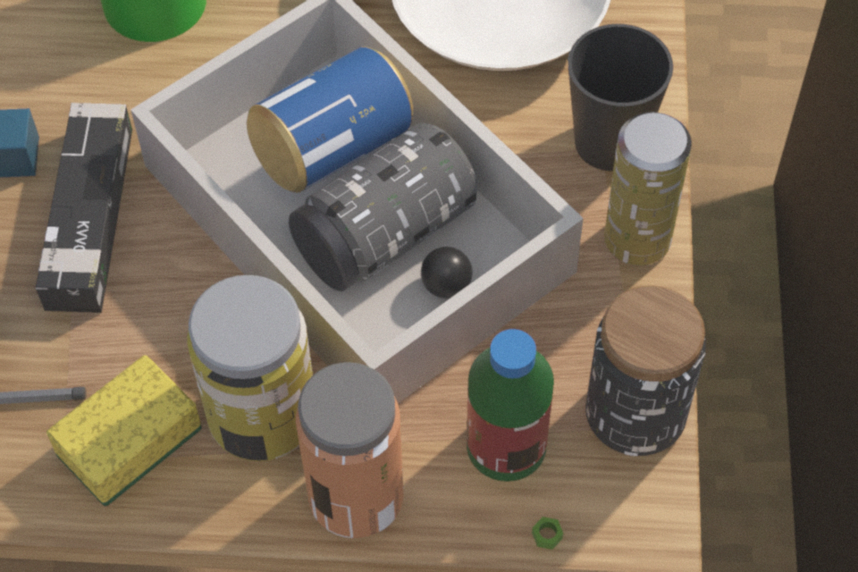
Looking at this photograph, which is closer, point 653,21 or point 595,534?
point 595,534

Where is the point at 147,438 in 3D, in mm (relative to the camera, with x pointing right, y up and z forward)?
(-199, -108, 1193)

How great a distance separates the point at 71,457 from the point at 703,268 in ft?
4.277

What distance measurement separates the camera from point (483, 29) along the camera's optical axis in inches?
56.44

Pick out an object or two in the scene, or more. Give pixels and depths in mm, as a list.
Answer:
- ball (446, 272): 1263 mm

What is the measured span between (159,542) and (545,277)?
0.347 metres

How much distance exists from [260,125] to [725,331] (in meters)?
1.150

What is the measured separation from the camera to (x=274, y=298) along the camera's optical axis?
113.7cm

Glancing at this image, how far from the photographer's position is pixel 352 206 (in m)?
1.246

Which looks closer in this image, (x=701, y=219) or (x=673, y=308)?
(x=673, y=308)

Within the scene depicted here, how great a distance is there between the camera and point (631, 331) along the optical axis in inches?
44.67

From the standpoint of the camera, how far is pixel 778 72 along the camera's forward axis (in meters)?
2.497

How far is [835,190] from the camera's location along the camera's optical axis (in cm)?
195.3

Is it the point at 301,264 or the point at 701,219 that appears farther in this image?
the point at 701,219

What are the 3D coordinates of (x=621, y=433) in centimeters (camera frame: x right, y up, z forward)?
(13.7, -10.5, 119.6)

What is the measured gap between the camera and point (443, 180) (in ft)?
4.166

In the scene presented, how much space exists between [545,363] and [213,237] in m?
0.318

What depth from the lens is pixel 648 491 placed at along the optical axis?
1211 millimetres
